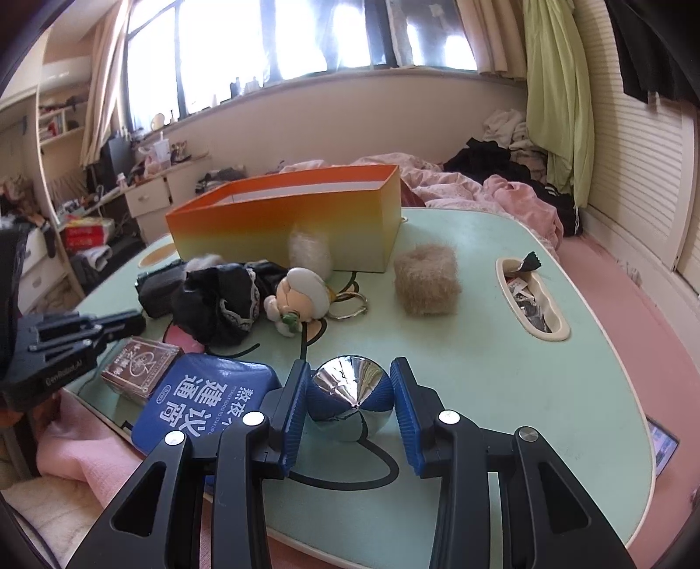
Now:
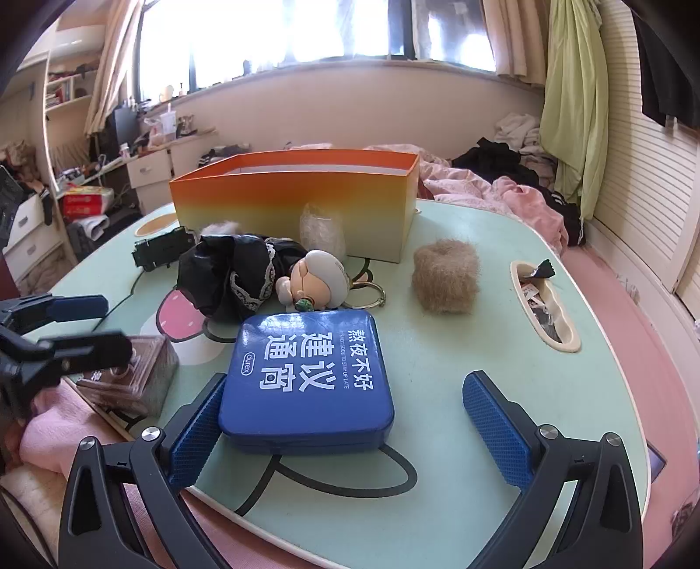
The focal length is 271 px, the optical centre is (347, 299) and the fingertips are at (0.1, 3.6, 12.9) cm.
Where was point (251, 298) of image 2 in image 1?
[242, 319]
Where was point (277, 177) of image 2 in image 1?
[263, 203]
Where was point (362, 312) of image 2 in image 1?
[345, 321]
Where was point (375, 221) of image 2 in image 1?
[356, 236]
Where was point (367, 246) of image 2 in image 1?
[353, 259]
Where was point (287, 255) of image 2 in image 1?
[268, 275]
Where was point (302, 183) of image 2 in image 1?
[286, 206]
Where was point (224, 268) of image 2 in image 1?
[213, 297]
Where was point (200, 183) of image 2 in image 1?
[193, 214]
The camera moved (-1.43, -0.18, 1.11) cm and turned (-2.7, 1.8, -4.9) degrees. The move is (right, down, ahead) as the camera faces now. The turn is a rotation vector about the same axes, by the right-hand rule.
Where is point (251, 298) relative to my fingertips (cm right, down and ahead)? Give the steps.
In image 1: (242, 319)
Lens distortion: too large to triangulate
Estimated depth ≈ 15.0 cm
Right of the camera ≈ -5.6 cm
Down from the camera ≈ -0.1 cm
From the fingertips = (right, down, depth) - fingertips = (-5.6, -0.1, 15.0) - (0.1, 3.6, 12.9) = (-5.7, -3.7, 2.1) cm
Between the fingers? no
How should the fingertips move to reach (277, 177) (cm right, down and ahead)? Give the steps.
In image 1: (263, 203)
Lens distortion: large, but it has little effect on this depth
With the camera's turn undone = (263, 203) rotated by (2.7, -1.8, 4.9) degrees = (261, 180)
Parallax in x = 261 - 277 = -16 px
Pixels from centre = 261 - 347 = -86 px
Depth = (focal length · move right - pixels from centre · move ahead) / parallax = (271 · (-1.43) - (-86) · 1.11) / (-16) = (-387.53 - (-95.46)) / (-16) = -292.07 / (-16) = 18.3 cm
Right of the camera ≈ -5.2 cm
Down from the camera ≈ -9.2 cm
From the fingertips = (right, down, depth) - fingertips = (-5.2, -9.2, 18.3) - (0.1, 3.6, 12.9) = (-5.3, -12.8, 5.4) cm
Between the fingers? no
